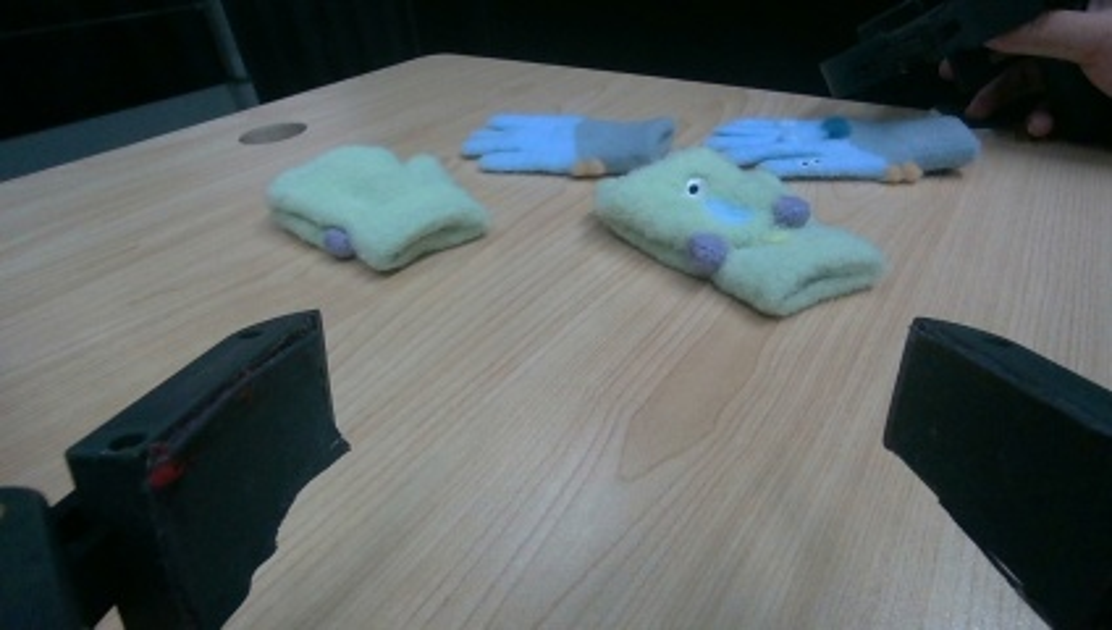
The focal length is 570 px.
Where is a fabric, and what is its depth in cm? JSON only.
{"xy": [373, 206], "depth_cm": 26.4}
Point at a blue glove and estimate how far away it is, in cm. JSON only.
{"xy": [525, 143], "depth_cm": 34.7}
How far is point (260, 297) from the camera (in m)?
0.241
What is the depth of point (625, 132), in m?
0.331
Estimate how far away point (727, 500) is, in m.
0.146
